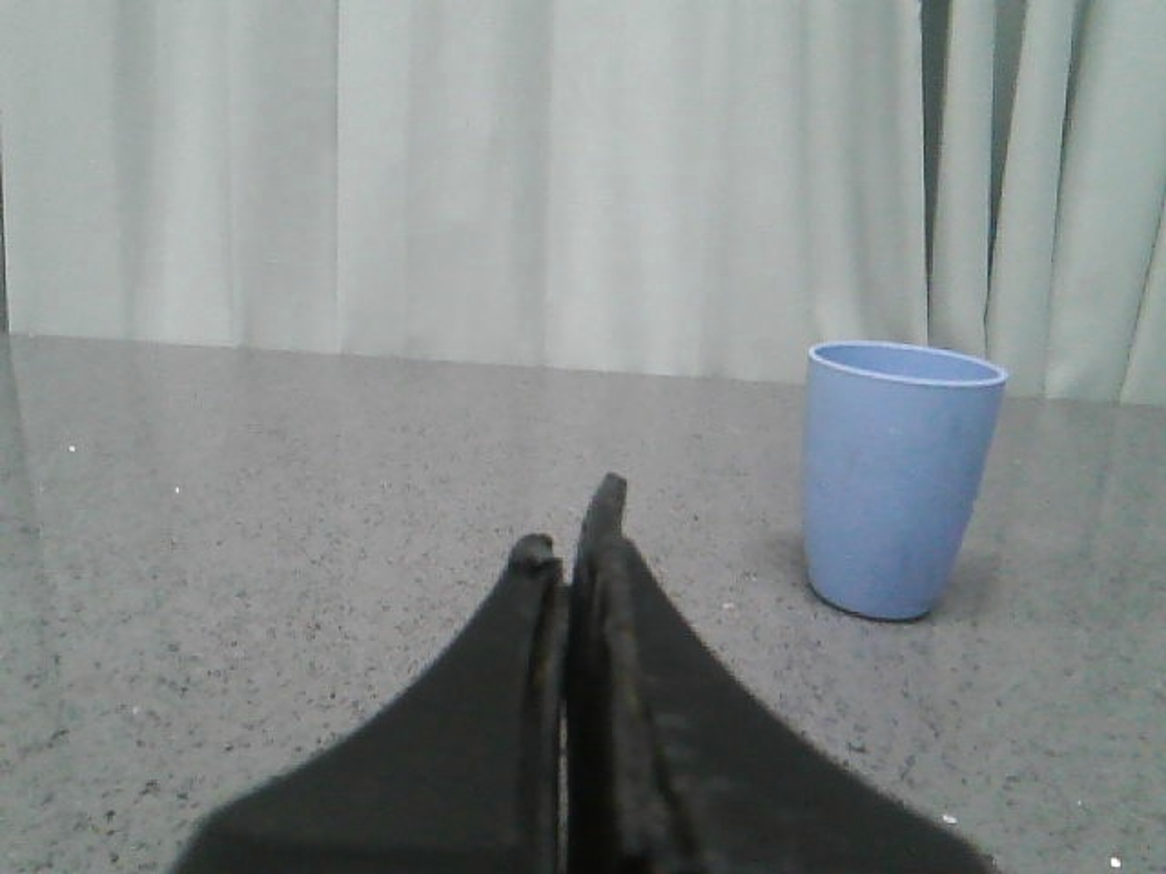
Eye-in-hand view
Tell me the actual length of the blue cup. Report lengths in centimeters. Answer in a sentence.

Lengthwise, the blue cup comes in at around 12.1 cm.

